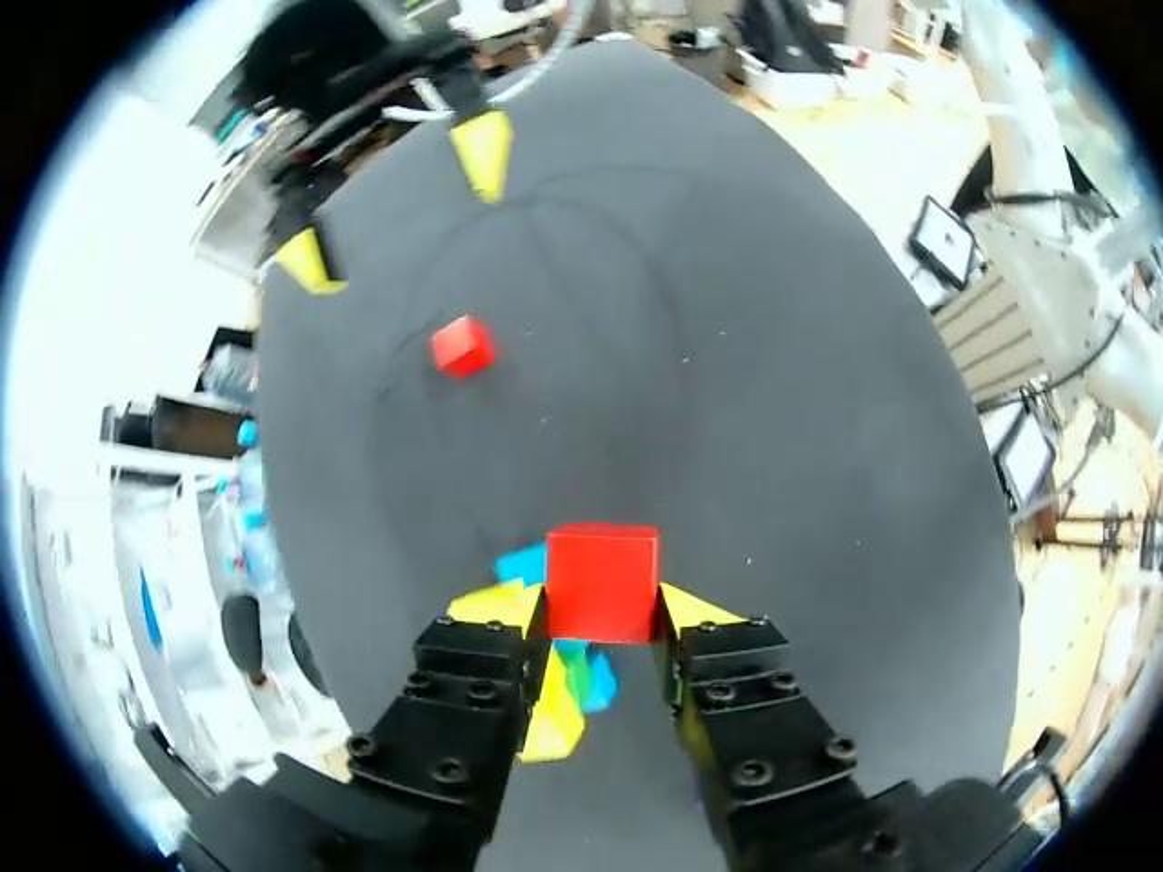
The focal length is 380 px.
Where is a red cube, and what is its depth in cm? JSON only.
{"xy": [600, 564], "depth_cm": 10.8}
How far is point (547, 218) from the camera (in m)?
0.280
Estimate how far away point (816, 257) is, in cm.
23.0
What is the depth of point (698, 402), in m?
0.239
